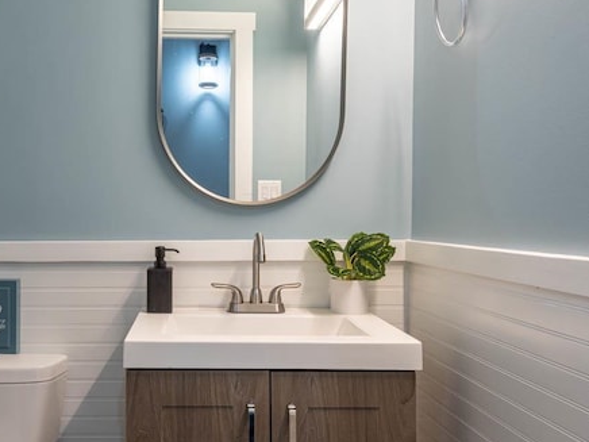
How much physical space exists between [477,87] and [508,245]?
35 cm

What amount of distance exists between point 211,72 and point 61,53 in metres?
0.41

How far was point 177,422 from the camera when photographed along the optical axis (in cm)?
113

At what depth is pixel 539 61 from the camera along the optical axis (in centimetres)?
104

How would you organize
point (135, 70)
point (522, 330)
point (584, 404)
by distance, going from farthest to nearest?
point (135, 70) > point (522, 330) > point (584, 404)

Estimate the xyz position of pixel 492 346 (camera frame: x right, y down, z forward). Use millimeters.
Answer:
(392, 251, 1193)

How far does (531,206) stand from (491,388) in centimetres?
39

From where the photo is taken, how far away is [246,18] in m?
1.56

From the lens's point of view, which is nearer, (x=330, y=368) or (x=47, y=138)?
(x=330, y=368)

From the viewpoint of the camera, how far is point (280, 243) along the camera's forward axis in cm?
159

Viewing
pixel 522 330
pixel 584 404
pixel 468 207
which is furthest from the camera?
pixel 468 207

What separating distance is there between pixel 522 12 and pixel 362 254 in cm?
68

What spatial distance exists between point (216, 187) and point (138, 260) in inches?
11.5

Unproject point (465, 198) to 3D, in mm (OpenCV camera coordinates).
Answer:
(375, -51, 1316)

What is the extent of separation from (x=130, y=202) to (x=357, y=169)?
635 millimetres

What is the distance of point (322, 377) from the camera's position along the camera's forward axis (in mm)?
1162

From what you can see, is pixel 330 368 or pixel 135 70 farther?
pixel 135 70

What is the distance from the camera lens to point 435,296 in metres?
1.47

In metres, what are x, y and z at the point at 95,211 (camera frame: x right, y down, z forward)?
(-0.54, -0.03, 1.52)

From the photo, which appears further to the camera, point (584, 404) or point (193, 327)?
point (193, 327)

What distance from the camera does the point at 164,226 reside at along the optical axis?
155 cm

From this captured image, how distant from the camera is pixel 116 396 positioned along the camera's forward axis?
5.04ft

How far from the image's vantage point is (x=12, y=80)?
1.49 m
